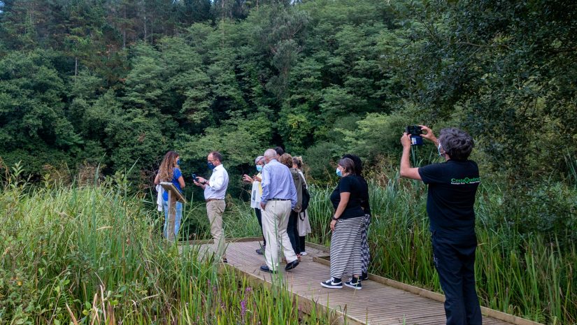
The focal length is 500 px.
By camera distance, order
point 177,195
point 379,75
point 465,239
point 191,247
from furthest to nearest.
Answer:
point 379,75
point 177,195
point 191,247
point 465,239

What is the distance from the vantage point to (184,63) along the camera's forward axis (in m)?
32.8

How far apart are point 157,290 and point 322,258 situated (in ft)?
10.8

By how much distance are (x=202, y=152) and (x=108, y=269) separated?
79.7 feet

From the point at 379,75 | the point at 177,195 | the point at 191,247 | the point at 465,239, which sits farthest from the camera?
the point at 379,75

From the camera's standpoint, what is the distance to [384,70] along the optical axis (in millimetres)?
5750

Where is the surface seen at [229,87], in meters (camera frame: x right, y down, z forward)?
(-3.81, -4.84, 31.94)

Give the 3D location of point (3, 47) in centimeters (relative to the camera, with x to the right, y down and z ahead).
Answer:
(-1765, -711, 3089)

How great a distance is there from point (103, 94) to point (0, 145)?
728cm

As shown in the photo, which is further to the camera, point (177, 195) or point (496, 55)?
point (177, 195)

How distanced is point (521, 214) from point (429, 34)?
78.3 inches

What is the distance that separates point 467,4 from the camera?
191 inches

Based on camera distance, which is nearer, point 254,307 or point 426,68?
point 254,307

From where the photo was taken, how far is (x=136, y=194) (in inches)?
192

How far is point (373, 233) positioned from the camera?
20.6ft

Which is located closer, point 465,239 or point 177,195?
point 465,239

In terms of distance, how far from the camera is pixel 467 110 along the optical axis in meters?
4.87

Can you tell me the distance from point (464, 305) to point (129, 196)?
3.27 m

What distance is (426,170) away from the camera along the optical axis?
3.42m

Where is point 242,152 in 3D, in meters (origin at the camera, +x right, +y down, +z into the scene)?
(-2.58, -0.55, 27.80)

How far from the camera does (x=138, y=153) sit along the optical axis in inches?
1130

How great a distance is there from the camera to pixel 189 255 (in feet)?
14.1

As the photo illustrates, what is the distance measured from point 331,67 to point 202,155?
977cm
